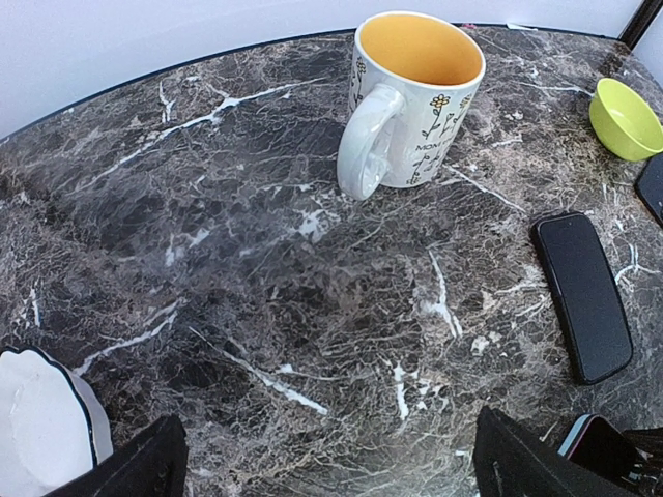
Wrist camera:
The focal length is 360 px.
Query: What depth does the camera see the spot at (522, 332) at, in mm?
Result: approximately 247mm
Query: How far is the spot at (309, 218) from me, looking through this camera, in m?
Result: approximately 0.281m
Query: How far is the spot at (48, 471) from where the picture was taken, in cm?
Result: approximately 16.5cm
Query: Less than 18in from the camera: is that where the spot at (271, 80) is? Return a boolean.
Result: true
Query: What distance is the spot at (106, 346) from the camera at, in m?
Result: approximately 0.239m
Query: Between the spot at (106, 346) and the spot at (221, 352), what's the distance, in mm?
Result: approximately 99mm
